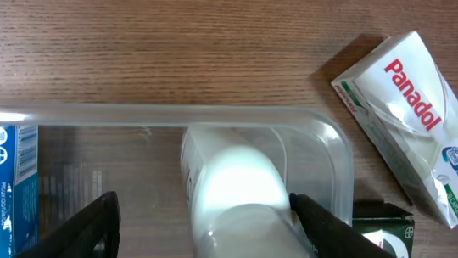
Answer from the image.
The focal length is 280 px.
### Report fingertip-to-dark green box at (383, 228) range.
A) 5 inches
B) 11 inches
A

### How far would the fingers have to move in a straight line to touch the white Panadol box at (409, 122)?
A) 3 inches
B) 5 inches
B

